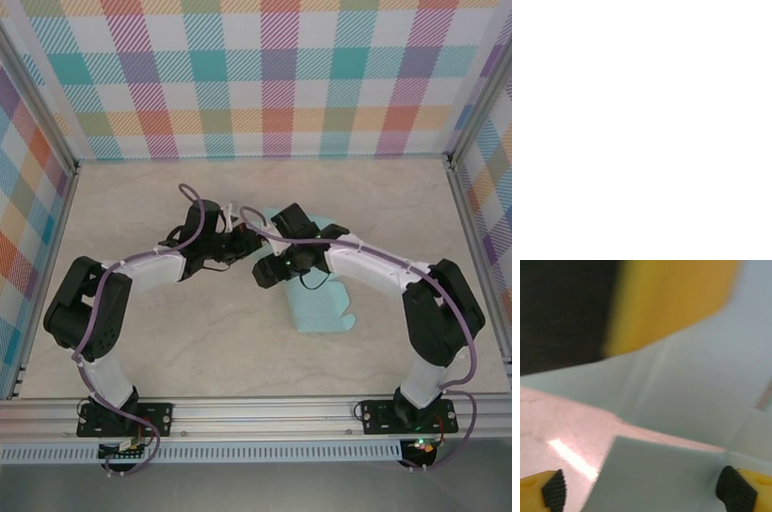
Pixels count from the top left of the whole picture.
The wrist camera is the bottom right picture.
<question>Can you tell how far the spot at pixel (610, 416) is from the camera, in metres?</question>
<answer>The depth is 0.19 m.</answer>
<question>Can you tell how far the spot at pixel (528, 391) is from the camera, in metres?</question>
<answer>The depth is 0.20 m.</answer>
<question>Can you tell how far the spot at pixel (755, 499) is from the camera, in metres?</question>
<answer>The depth is 0.07 m.</answer>
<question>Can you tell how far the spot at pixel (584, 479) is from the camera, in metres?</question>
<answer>The depth is 0.19 m.</answer>
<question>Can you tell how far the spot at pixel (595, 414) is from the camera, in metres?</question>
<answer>The depth is 0.19 m.</answer>
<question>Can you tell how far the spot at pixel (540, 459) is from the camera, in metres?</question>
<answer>The depth is 0.20 m.</answer>
